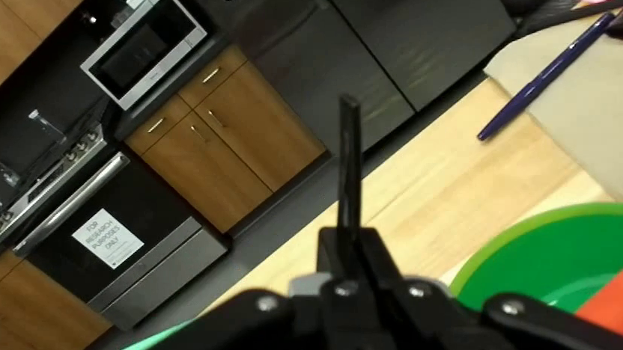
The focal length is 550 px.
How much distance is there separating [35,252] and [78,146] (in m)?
0.58

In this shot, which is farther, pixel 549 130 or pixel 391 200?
pixel 391 200

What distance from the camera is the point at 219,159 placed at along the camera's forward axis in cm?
266.0

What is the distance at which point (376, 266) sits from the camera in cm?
14.3

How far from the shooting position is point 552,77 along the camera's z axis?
0.47 meters

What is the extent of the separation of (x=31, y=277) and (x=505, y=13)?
2602 millimetres

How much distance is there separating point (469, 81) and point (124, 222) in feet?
5.71

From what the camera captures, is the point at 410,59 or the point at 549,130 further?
the point at 410,59

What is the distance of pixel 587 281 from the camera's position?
0.31 metres

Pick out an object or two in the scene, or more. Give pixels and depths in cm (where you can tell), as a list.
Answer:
- pen (545,78): 47.3 cm
- thin black utensil (350,161)

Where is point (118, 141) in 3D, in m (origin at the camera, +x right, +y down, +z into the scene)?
(-0.903, -0.157, 2.505)

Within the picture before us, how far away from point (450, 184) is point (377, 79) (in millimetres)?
2023

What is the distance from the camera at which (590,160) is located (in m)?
0.39

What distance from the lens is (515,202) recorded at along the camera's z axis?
0.41 m

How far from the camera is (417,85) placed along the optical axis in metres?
2.48

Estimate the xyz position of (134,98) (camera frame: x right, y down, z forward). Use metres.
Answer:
(-0.847, -0.368, 2.576)

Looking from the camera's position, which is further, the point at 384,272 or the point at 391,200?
the point at 391,200

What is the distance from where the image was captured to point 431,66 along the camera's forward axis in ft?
8.04
